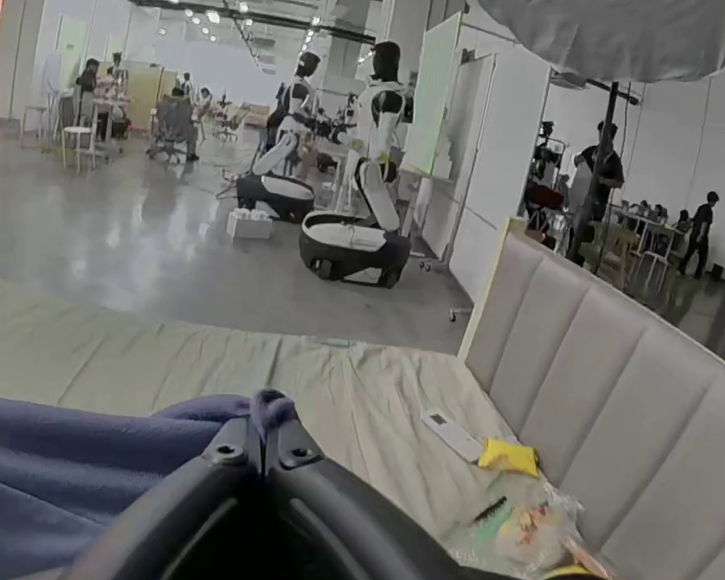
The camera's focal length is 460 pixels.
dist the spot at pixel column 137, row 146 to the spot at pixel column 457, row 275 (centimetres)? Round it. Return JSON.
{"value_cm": 499}
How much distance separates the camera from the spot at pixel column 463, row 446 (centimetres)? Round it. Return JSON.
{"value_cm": 83}
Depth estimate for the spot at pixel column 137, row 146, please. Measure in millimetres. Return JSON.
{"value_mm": 5792}
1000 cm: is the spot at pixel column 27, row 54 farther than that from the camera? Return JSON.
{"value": false}
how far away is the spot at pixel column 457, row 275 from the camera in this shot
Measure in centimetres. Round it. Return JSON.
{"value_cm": 343}
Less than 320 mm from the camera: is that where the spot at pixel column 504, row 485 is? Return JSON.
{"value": false}
